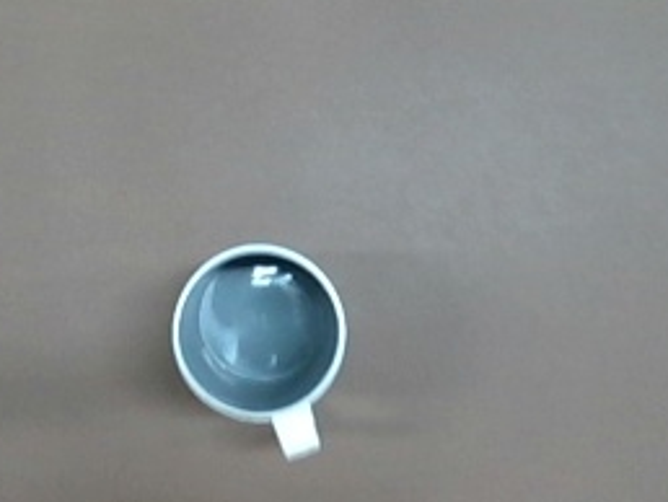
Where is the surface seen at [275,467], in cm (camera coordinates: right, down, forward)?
(-3.4, 12.5, 57.0)

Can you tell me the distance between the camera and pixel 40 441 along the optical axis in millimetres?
565

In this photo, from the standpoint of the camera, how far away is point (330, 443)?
0.57m

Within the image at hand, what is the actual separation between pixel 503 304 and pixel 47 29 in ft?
0.96

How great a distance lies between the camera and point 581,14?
575mm

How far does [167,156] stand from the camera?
56.7 cm

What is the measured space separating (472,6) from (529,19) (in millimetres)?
32

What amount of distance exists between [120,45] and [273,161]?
0.342 ft

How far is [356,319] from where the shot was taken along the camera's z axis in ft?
1.88

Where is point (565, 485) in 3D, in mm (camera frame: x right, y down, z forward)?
(135, 137, 575)

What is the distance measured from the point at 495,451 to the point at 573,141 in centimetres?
18.0

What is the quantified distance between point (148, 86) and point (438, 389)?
9.22 inches

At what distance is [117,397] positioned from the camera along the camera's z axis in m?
0.57

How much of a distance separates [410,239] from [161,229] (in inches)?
5.49

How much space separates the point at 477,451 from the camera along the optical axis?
0.57 meters

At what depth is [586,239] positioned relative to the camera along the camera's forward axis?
575 mm

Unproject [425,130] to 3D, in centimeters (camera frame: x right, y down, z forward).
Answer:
(5.0, -6.5, 57.2)

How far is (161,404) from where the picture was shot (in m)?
0.57
